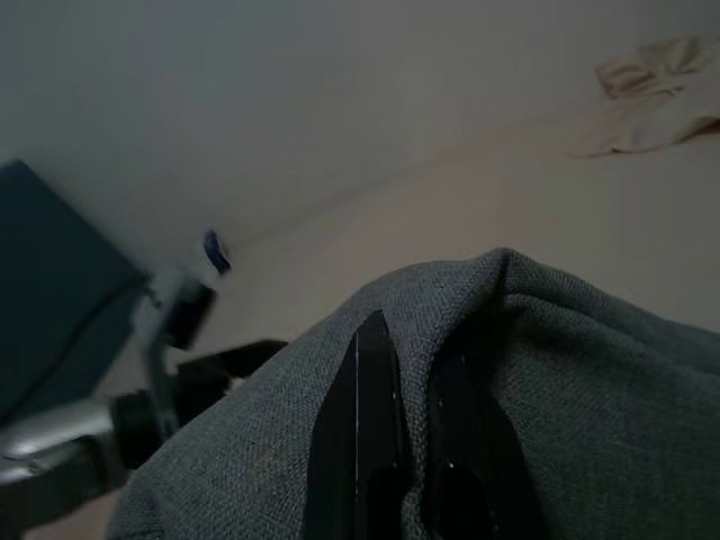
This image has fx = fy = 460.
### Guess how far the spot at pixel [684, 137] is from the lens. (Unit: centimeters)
70.6

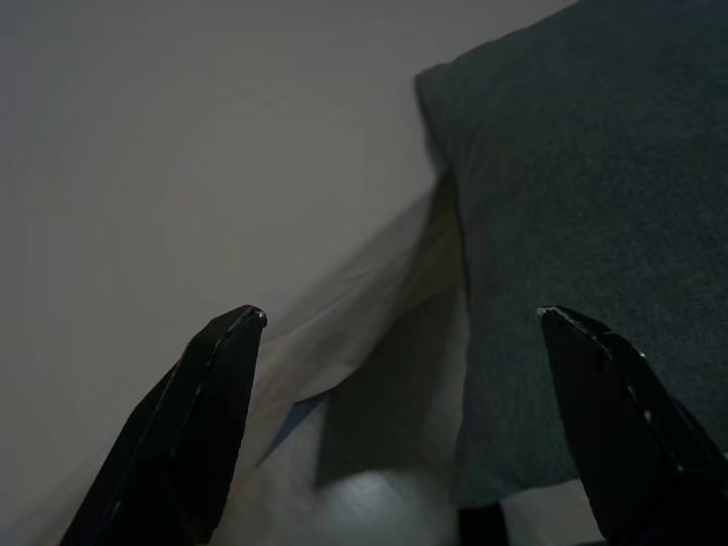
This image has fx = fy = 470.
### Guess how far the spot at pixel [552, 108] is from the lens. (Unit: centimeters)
30.0

